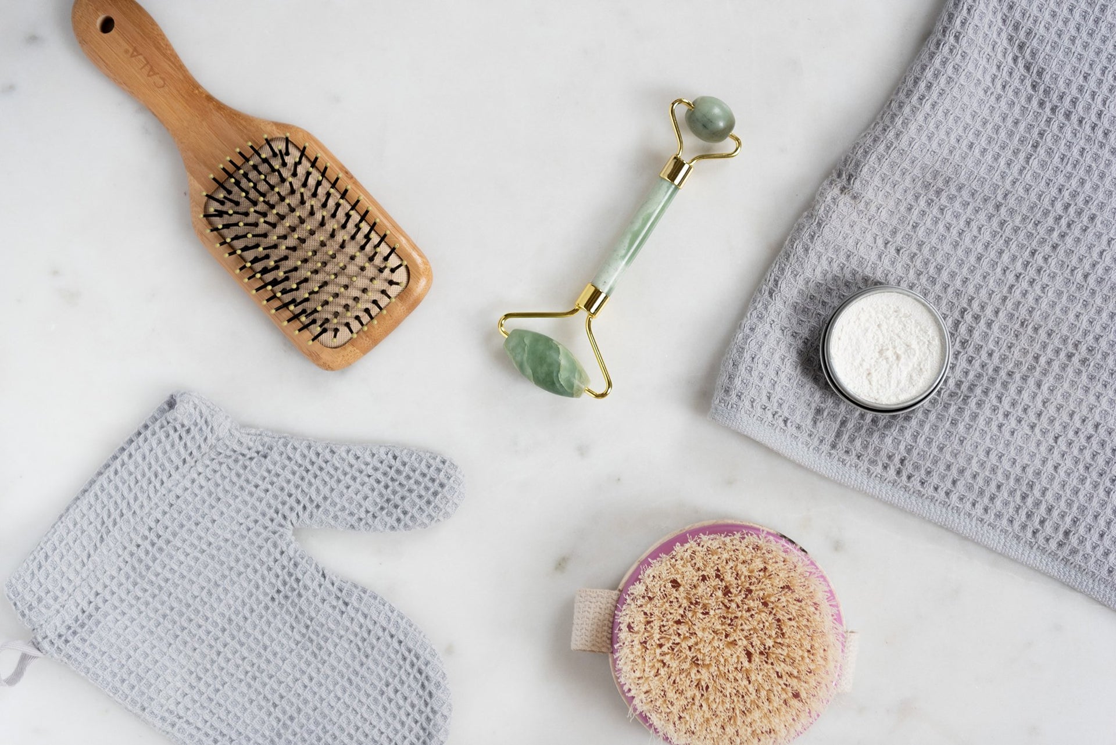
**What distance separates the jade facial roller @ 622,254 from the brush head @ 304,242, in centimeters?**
Approximately 13.8 cm.

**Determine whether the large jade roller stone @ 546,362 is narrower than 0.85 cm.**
Nope.

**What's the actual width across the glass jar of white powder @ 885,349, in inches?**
Approximately 2.1 in.

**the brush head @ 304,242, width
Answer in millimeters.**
Approximately 63 mm.

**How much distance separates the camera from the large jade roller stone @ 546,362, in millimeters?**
Approximately 362 mm.

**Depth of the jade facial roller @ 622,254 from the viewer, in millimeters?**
Approximately 366 mm.

